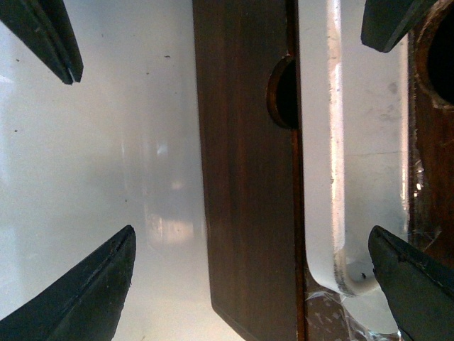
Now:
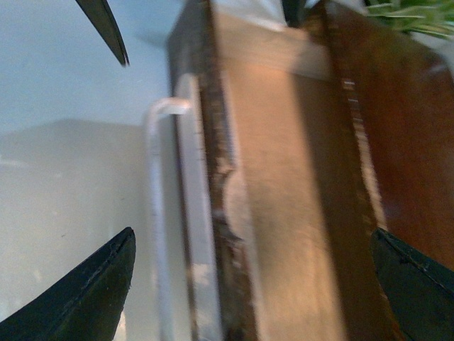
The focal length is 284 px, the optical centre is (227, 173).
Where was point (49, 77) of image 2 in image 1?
out of view
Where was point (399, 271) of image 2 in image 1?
on the gripper
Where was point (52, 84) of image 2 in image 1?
out of view
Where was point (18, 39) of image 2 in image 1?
out of view
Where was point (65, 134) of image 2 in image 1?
out of view
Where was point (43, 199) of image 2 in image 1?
out of view
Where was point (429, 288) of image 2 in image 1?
on the gripper
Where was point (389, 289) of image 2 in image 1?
on the gripper
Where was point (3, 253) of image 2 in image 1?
out of view
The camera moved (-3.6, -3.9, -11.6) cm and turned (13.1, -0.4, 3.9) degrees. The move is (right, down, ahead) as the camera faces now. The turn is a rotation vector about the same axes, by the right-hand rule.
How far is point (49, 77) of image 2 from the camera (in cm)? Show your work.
Match in image 1: out of view, so can't triangulate
Depth by eye ≈ 28.5 cm
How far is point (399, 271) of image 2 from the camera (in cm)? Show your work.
Match in image 1: it moves with the camera, so can't triangulate
Depth by eye ≈ 8.5 cm
